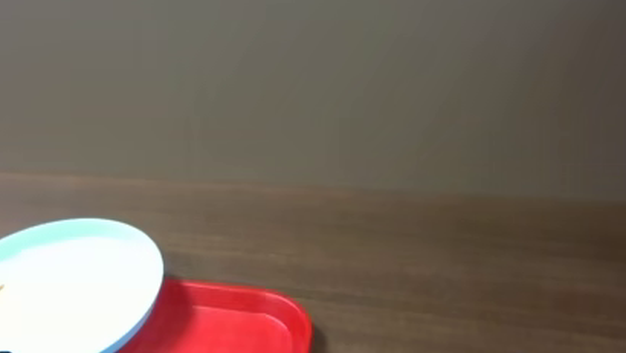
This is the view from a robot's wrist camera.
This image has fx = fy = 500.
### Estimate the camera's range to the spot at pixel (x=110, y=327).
Somewhere near 14.3 in.

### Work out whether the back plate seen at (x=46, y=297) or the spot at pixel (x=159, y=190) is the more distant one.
The spot at pixel (x=159, y=190) lies farther out.

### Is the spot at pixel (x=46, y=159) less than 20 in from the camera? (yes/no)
no

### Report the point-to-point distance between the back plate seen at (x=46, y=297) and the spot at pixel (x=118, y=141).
Around 11.1 in.

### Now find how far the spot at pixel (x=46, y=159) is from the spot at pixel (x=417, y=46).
Straight line: 19.9 in.

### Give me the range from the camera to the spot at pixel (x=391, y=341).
About 14.8 in.

